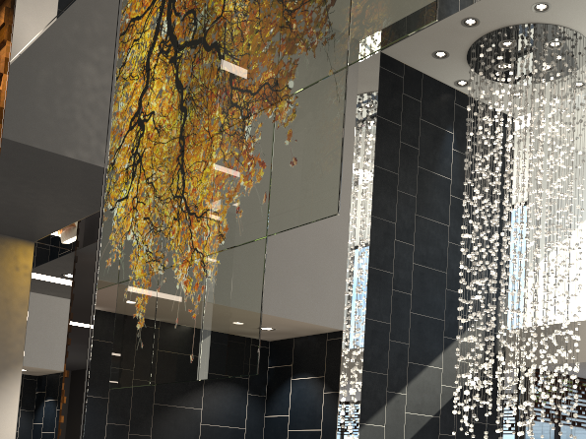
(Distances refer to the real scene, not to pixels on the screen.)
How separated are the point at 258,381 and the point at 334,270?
1.69 meters

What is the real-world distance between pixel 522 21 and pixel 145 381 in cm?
637

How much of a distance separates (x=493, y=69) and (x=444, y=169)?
120 cm

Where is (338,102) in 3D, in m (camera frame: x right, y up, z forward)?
(0.17, 0.42, 3.32)

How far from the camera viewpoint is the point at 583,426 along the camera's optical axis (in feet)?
35.3

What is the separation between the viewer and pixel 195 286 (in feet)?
12.8

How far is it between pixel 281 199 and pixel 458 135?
7.22 m

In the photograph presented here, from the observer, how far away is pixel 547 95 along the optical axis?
1046cm

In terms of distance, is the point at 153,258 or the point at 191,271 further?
the point at 153,258

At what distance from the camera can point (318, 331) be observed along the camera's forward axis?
885 centimetres

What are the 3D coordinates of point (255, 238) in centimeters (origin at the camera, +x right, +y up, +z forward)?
(-15, -8, 357)

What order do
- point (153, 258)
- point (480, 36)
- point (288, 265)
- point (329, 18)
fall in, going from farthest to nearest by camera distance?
1. point (480, 36)
2. point (288, 265)
3. point (153, 258)
4. point (329, 18)

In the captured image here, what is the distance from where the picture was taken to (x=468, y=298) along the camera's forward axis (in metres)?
9.97

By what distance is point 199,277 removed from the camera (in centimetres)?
388

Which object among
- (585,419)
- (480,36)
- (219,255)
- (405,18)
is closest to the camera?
(405,18)

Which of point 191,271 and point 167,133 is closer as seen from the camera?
point 191,271

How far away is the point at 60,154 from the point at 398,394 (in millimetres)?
7045

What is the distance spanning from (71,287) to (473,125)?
870cm

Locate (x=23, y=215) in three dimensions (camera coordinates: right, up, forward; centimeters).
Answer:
(-74, 1, 240)

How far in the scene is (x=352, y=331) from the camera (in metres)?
8.77

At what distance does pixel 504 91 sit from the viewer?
9700mm

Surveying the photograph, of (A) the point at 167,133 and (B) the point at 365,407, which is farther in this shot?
(B) the point at 365,407

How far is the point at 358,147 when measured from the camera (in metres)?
9.32
